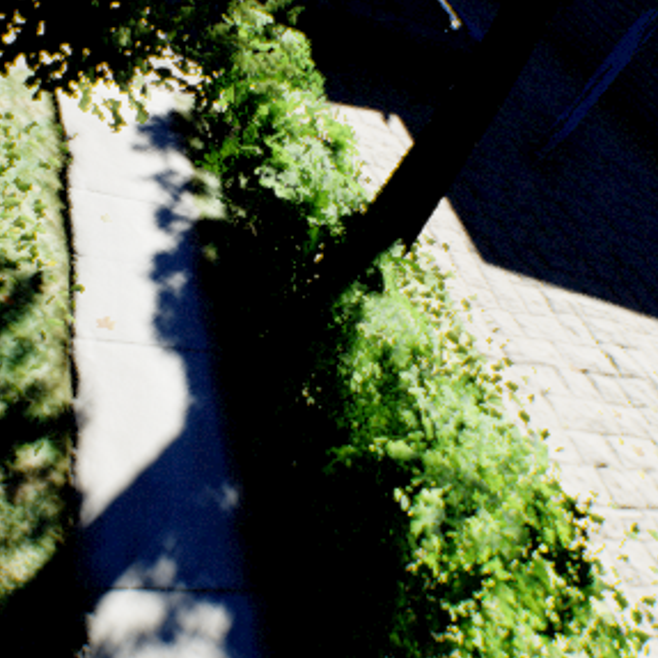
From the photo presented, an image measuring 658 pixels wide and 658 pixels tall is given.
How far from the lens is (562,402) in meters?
7.63

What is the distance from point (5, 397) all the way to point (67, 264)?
1.37 meters

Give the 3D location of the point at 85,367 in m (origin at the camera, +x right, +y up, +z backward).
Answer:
(-1.71, -0.25, -5.02)

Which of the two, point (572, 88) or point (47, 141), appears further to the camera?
point (572, 88)

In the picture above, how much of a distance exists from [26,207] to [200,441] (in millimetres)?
2435

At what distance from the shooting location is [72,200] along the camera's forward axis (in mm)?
6000

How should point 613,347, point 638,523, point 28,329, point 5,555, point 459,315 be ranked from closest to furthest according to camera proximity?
point 5,555 < point 28,329 < point 638,523 < point 459,315 < point 613,347

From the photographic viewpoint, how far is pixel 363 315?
4973mm

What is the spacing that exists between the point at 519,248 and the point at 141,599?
6630 millimetres

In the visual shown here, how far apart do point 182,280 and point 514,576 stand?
3.20 m

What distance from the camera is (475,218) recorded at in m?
9.39

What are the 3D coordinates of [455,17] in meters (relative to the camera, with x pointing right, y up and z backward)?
(1.82, 4.63, -10.63)

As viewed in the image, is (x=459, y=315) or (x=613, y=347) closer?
(x=459, y=315)

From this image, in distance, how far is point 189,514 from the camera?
15.5 feet

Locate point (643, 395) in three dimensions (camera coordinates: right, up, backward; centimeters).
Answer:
(320, -60, -840)

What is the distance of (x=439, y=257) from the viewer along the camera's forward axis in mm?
8363

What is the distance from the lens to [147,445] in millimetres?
4883

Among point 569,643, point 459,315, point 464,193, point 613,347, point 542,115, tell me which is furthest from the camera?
point 542,115

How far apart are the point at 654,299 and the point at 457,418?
6721 mm

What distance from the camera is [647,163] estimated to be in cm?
1382

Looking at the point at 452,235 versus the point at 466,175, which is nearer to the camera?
the point at 452,235

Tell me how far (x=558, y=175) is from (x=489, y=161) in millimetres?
1417

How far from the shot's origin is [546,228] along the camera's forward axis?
10119 mm
